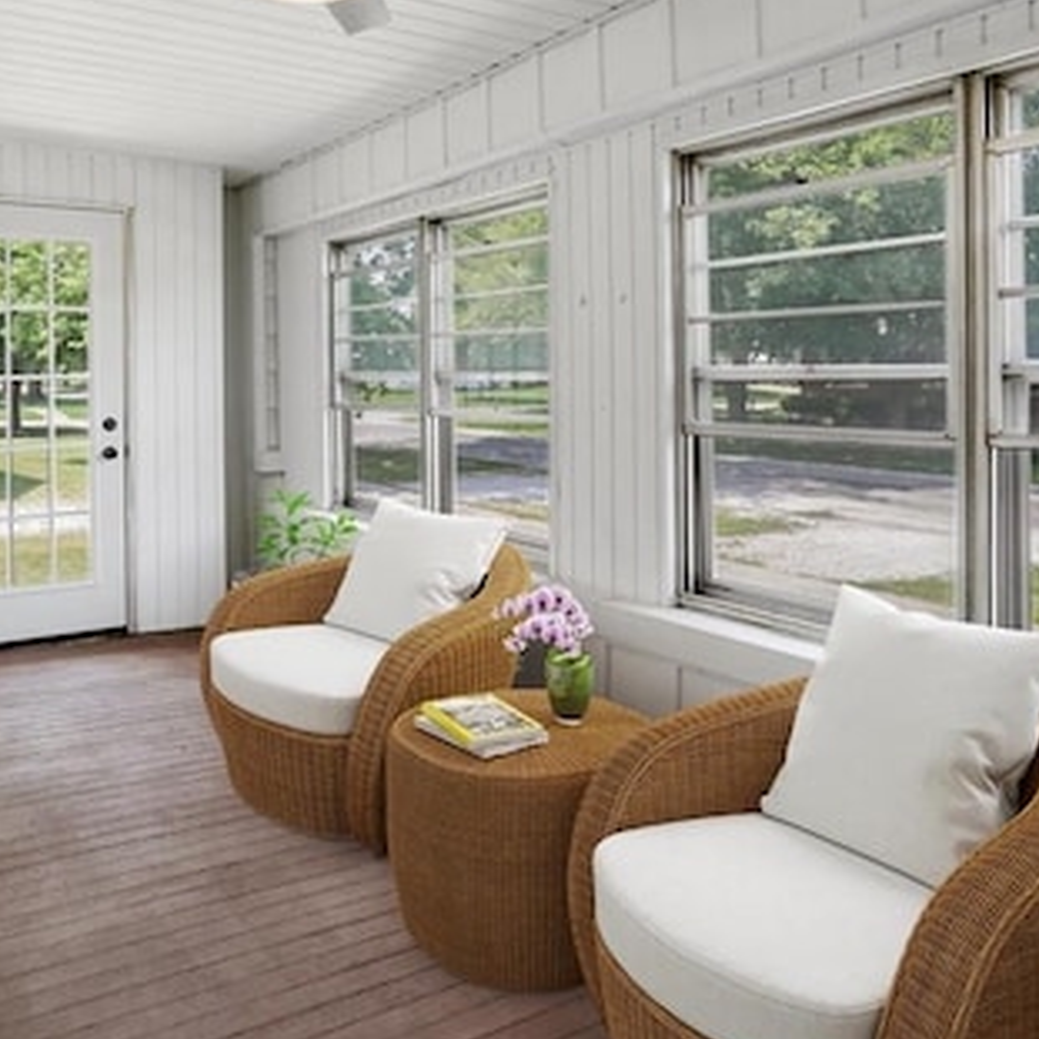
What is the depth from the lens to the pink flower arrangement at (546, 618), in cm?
271.3
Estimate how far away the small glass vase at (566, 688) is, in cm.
263.1
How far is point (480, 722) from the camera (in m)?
2.53
